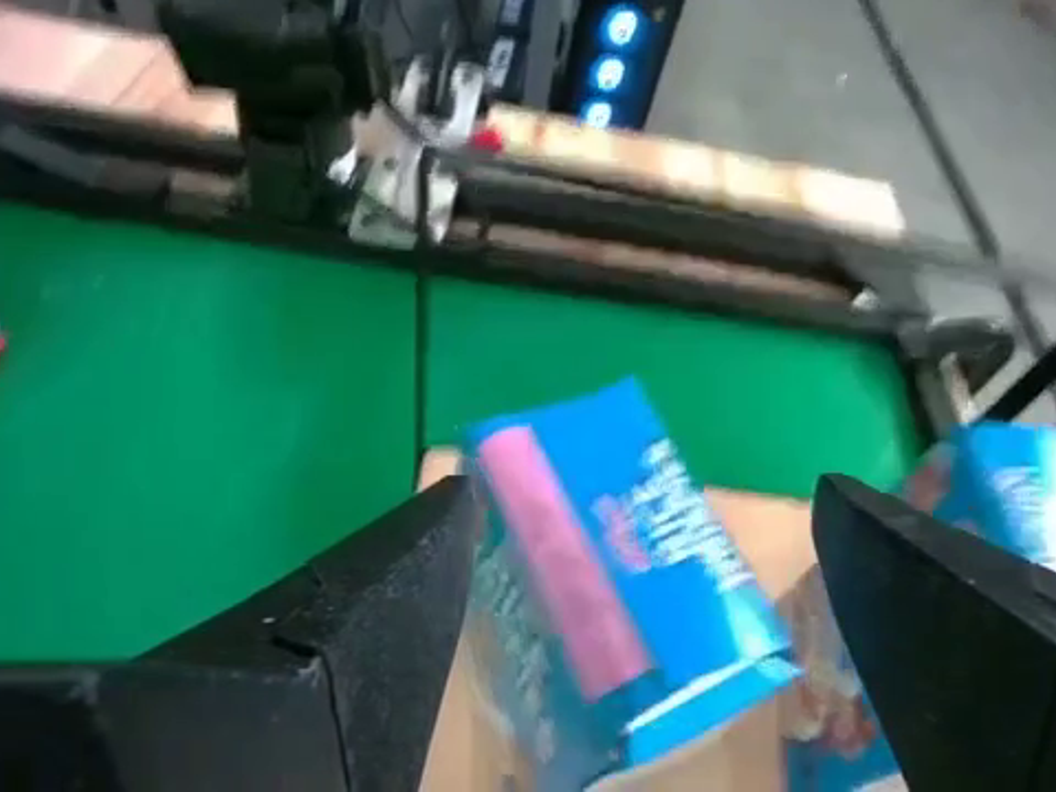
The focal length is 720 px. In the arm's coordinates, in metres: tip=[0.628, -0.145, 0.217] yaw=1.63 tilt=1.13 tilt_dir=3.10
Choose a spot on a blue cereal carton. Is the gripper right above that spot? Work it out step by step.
Blue cereal carton: at (630, 634)
Where the gripper would land: (624, 592)
Gap right in the picture ≈ 0.001 m
Gap up in the picture ≈ -0.007 m
Picture right, in the arm's axes = (cos(yaw), sin(yaw)) = (cos(1.63), sin(1.63)) = (-0.059, 0.998)
Picture up, in the arm's axes = (-sin(yaw), cos(yaw)) = (-0.998, -0.059)
Move = gap right × picture right + gap up × picture up = 0.001 × (-0.059, 0.998) + (-0.007) × (-0.998, -0.059) = (0.007, 0.001) m
Goal = tip + move = (0.628, -0.145) + (0.007, 0.001) = (0.635, -0.144) m
Length of the move = √(0.007² + 0.001²) = 0.007 m
Lined up (within 0.02 m)? 0.007 < 0.02, so yes
